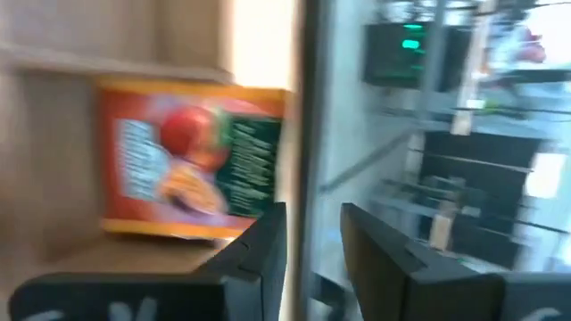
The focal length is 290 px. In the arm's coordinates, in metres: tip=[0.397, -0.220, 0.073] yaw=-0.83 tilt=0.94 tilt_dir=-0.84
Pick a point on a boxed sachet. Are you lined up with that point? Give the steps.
Boxed sachet: pixel (192, 160)
Going straight down, the gripper lands at: (250, 188)
Error right in the image ≈ -0.013 m
Error up in the image ≈ 0.011 m
Image right, in the arm's axes = (cos(yaw), sin(yaw)) = (cos(-0.83), sin(-0.83)) = (0.675, -0.738)
Image up, in the arm's axes = (-sin(yaw), cos(yaw)) = (0.738, 0.675)
Move = error right × image right + error up × image up = -0.013 × (0.675, -0.738) + 0.011 × (0.738, 0.675) = (-0.001, 0.017) m
Target = tip + move = (0.397, -0.220) + (-0.001, 0.017) = (0.396, -0.203) m
Distance to move = √((-0.001)² + 0.017²) = 0.017 m
Lined up (within 0.02 m)? 0.017 < 0.02, so yes
